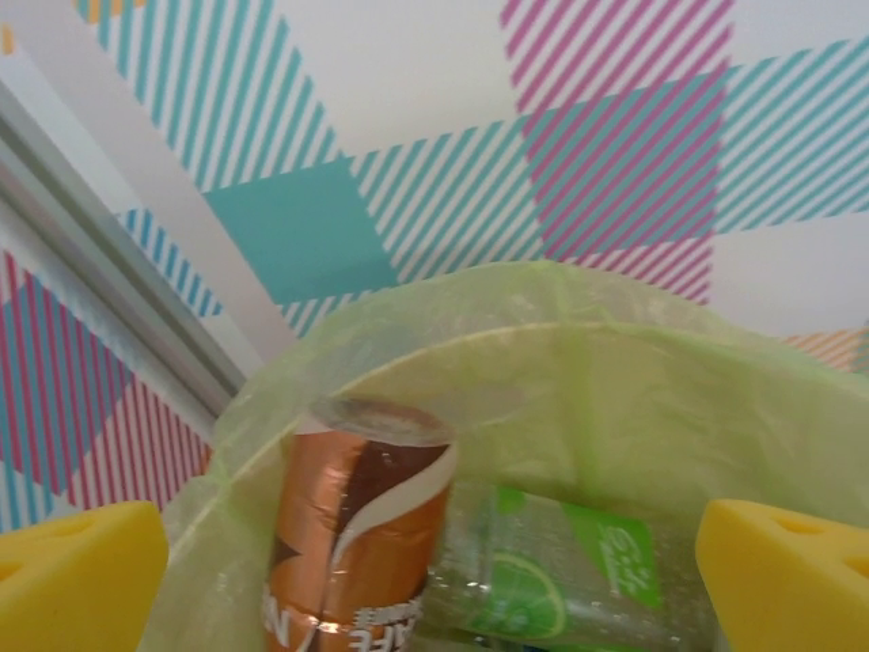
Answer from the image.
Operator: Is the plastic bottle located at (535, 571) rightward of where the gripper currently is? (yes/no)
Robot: Yes.
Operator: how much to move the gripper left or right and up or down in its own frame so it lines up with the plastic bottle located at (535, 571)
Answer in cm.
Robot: 4 to the right / 11 down
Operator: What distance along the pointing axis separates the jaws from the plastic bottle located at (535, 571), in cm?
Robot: 8
